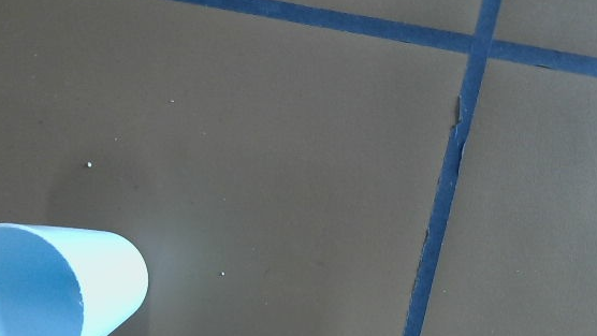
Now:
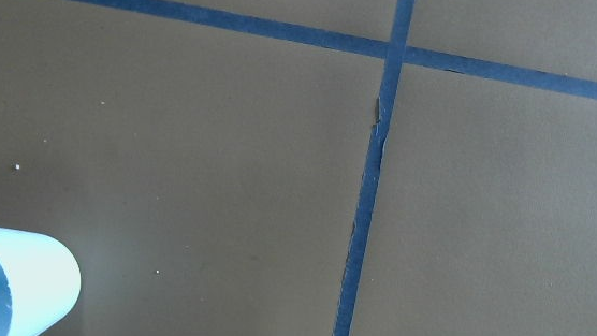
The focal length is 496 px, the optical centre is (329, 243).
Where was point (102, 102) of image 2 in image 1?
[172, 100]
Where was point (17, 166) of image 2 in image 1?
[89, 164]
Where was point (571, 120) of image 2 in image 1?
out of view
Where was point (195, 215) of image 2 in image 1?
[262, 217]
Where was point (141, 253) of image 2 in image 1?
[207, 255]
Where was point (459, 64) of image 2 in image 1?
[551, 60]
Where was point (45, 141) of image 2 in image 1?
[116, 139]
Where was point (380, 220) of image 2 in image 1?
[456, 228]
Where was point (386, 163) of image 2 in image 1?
[464, 167]
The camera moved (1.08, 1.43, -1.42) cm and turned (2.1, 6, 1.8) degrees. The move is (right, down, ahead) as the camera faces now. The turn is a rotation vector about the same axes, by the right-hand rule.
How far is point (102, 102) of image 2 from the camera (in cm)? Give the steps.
Same point in image 1: (172, 100)
Lens distortion: small
Corrected for the turn = (172, 100) rotated by (-2.1, -6, -1.8) degrees = (110, 120)
Disparity in y = 120 − 102 = 18 px
Pixels from centre = 120 − 243 = -123 px
Depth = (focal length × move down − pixels from centre × move ahead) / disparity = (496 × 1.43 − (-123) × (-1.42)) / 18 = (709.28 − 174.66) / 18 = 534.62 / 18 = 29.7 cm
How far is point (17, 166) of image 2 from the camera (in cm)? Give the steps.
Same point in image 1: (89, 164)
Lens distortion: small
Corrected for the turn = (89, 164) rotated by (-2.1, -6, -1.8) degrees = (20, 187)
Disparity in y = 187 − 166 = 21 px
Pixels from centre = 187 − 243 = -56 px
Depth = (focal length × move down − pixels from centre × move ahead) / disparity = (496 × 1.43 − (-56) × (-1.42)) / 21 = (709.28 − 79.52) / 21 = 629.76 / 21 = 30.0 cm
